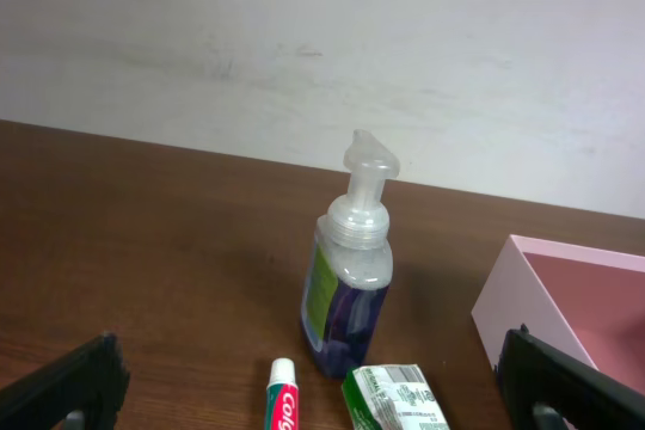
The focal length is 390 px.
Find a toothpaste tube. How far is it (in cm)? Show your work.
Position in the image: (281, 388)
Endpoints: (266, 394), (298, 394)
Size in pixels = 298 - 266 = 32 px
Real size ≈ 2.0 cm
Distance = focal length × real size / size in pixels = 390 × 2.0 / 32 = 24.4 cm
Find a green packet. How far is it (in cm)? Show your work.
Position in the image: (392, 404)
Endpoints: (345, 397), (434, 397)
Size in pixels = 434 - 345 = 89 px
Real size ≈ 5.7 cm
Distance = focal length × real size / size in pixels = 390 × 5.7 / 89 = 25.0 cm
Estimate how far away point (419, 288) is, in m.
0.399
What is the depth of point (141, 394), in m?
0.257
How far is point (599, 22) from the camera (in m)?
0.509
